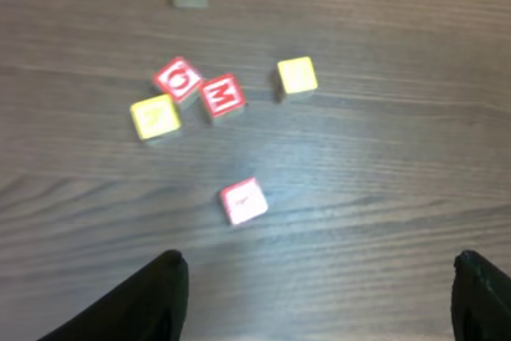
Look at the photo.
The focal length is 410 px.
### lateral delta fingertips to the red-bordered block at 179,80
(in millimetres) A rough figure will do.
110 mm left

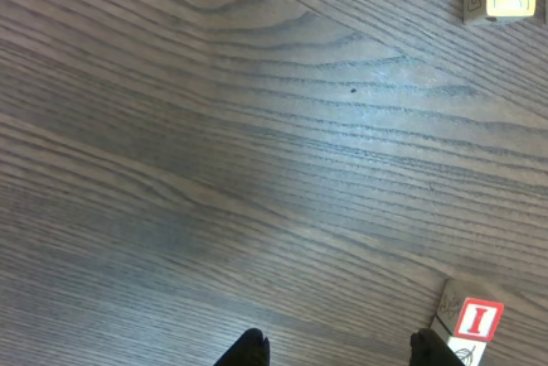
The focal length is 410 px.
### lateral delta fingertips to the red-bordered block at 479,318
(in millimetres) A rough figure will do.
99 mm right

